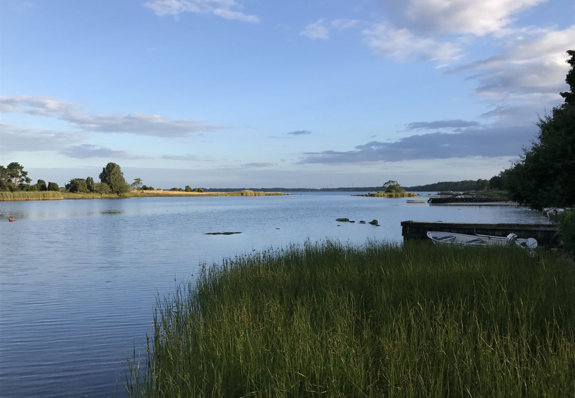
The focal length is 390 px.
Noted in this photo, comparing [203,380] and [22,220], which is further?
[22,220]

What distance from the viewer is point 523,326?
5.30 metres

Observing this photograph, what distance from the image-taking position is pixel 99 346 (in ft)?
27.3

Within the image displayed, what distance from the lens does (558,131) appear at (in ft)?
61.7

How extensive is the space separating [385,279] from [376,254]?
5.09m

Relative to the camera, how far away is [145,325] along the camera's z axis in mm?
9672

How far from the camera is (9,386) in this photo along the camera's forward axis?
21.7 feet

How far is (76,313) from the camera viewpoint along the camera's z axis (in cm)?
1084

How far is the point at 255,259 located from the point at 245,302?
6.44 m

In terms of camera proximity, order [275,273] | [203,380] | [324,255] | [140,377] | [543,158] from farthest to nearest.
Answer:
[543,158] > [324,255] > [275,273] > [140,377] > [203,380]

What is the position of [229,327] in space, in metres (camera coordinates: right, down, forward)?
(-0.92, 2.06, 6.21)

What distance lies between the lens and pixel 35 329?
376 inches

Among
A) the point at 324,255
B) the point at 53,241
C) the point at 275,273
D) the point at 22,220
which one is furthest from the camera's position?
the point at 22,220

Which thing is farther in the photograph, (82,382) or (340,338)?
(82,382)

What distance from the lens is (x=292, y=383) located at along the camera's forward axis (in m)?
4.66

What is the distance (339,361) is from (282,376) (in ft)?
2.33

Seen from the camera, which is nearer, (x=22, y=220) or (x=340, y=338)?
(x=340, y=338)

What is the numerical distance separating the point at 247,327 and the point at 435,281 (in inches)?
166

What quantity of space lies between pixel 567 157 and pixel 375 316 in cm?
1694

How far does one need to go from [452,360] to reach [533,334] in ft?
5.11

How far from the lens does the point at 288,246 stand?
2398 centimetres

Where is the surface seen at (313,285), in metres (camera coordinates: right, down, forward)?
(0.63, 2.05, 9.28)

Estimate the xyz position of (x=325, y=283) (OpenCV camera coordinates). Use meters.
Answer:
(0.86, 1.92, 8.86)
